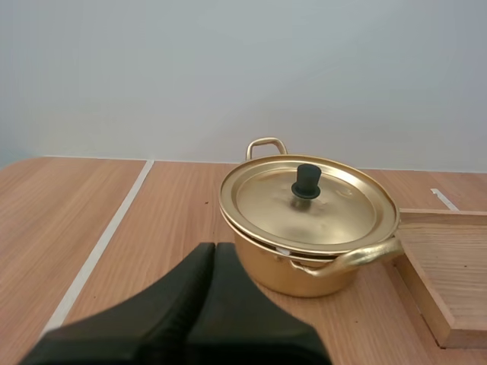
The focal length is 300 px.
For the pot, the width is 15.5 cm.
